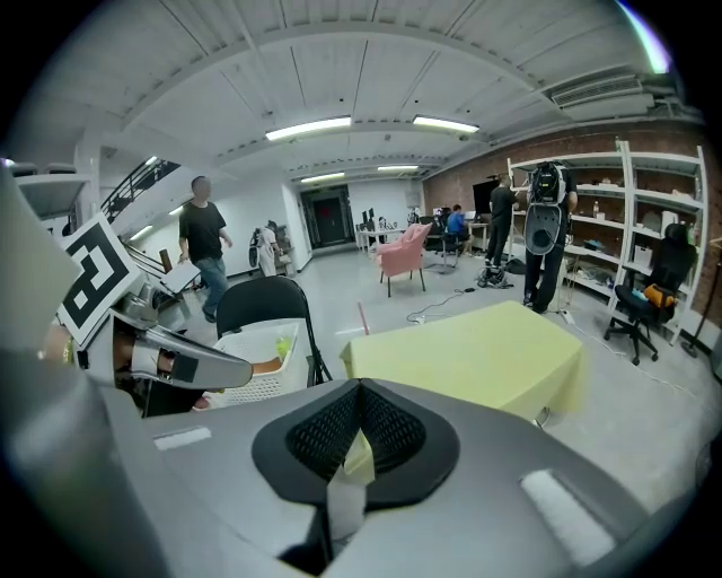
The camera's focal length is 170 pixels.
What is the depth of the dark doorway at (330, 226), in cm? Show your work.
True span ≈ 152.6 cm
Endpoints: (325, 198), (333, 243)
Apparent span = √((333 − 325)² + (243 − 198)²) = 46 px
Depth = focal length × true span / apparent span = 170 × 152.6 / 46 = 564.0 cm
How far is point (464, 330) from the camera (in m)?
0.704
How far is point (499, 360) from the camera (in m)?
0.507
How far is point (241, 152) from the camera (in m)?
2.143
